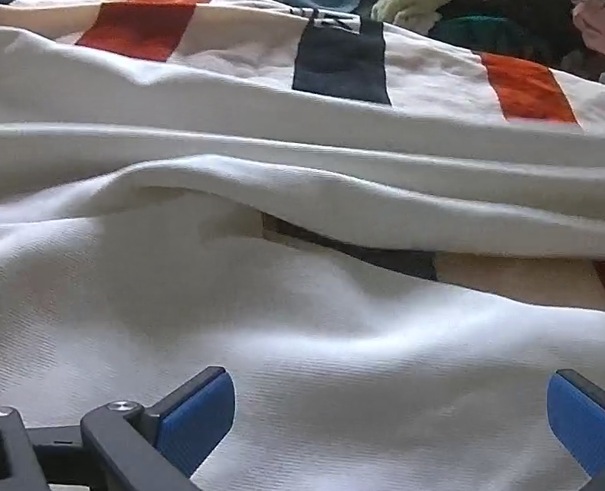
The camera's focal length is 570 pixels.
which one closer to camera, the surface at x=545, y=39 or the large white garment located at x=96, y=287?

The large white garment located at x=96, y=287

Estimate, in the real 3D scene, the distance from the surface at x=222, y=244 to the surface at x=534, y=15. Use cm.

125 cm

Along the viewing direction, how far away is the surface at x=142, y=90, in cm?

35 cm

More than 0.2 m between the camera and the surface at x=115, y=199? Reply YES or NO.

YES

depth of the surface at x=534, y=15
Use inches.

48 in

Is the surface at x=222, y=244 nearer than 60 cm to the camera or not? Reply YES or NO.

YES

